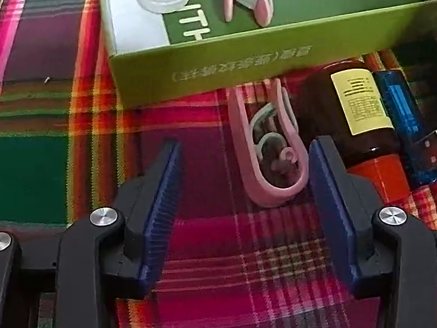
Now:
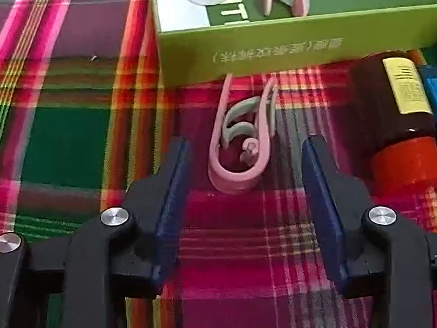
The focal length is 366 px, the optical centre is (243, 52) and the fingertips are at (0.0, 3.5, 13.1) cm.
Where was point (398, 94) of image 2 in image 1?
[348, 113]
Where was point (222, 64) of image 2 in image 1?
[183, 81]
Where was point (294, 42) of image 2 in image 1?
[260, 53]
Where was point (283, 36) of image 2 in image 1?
[246, 48]
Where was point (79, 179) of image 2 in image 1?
[42, 213]
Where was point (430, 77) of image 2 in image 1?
[393, 84]
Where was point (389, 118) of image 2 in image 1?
[345, 139]
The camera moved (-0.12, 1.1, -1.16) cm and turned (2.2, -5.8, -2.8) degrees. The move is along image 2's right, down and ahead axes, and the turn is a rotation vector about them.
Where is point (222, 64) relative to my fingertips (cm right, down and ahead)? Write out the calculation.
Match in image 1: (183, 81)
Lens distortion: small
Corrected for the turn = (183, 81) rotated by (-2.2, 5.8, 2.8) degrees = (219, 93)
Disparity in y = 93 − 64 = 29 px
Pixels from centre = 93 − 52 = 41 px
Depth = (focal length × move down − pixels from centre × move ahead) / disparity = (366 × 1.1 − 41 × (-1.16)) / 29 = (402.6 − (-47.56)) / 29 = 450.16 / 29 = 15.5 cm
Right of the camera = (x − centre x) × depth / focal length = (222 − 243) × 15.5 / 366 = -0.9 cm
Down from the camera = (y − centre y) × depth / focal length = (64 − 52) × 15.5 / 366 = 0.5 cm
From the fingertips = (right, down, depth) − fingertips = (-0.9, 0.5, 15.5) − (0.0, 3.5, 13.1) = (-0.9, -3.0, 2.4) cm
Is that point where the fingertips would close? no
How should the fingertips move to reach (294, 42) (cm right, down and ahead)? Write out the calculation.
Match in image 1: (260, 53)
Lens distortion: small
Corrected for the turn = (260, 53) rotated by (-2.2, 5.8, 2.8) degrees = (297, 69)
Disparity in y = 69 − 42 = 27 px
Pixels from centre = 69 − 52 = 17 px
Depth = (focal length × move down − pixels from centre × move ahead) / disparity = (366 × 1.1 − 17 × (-1.16)) / 27 = (402.6 − (-19.72)) / 27 = 422.32 / 27 = 15.6 cm
Right of the camera = (x − centre x) × depth / focal length = (294 − 243) × 15.6 / 366 = 2.2 cm
Down from the camera = (y − centre y) × depth / focal length = (42 − 52) × 15.6 / 366 = -0.4 cm
From the fingertips = (right, down, depth) − fingertips = (2.2, -0.4, 15.6) − (0.0, 3.5, 13.1) = (2.2, -3.9, 2.5) cm
Is that point where the fingertips would close? no
